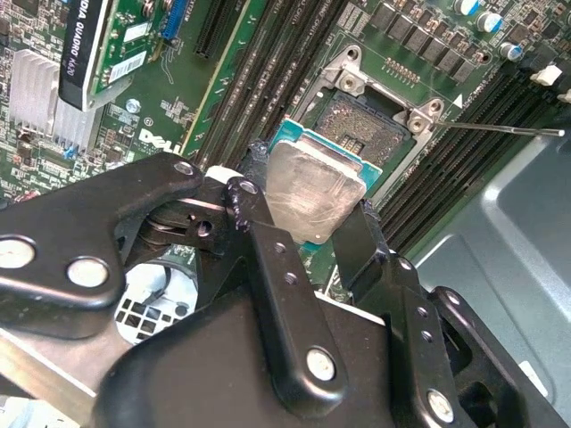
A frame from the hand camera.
How far off is the thin locking lever @ x=528, y=131 from whoever took this picture, in cm? A rough figure will do. Just the number.
14
Tell me whether the cpu @ x=314, y=189 is closer to the camera than the spot at pixel x=450, y=296. (Y/N)
N
Compute the depth of the graphics card @ x=90, y=45 in camera coordinates. Answer in cm. A rough figure will do. Just the number.
12
Checking: how far is the spot at pixel x=111, y=327 from my camera right now, in cm? A rough figure will do. Just the number.
6
Between the spot at pixel x=429, y=14 and the thin locking lever @ x=528, y=131, what's the distance, in cm? A rough figure will do. Just the number.
7
How far away does the spot at pixel x=429, y=14 sit from the point where this was shot, in cm? A rough figure will do. Just the number.
17
Where along the depth axis is the spot at pixel x=351, y=12, counting from the camera, in cm? A rough figure will do. Just the number.
17
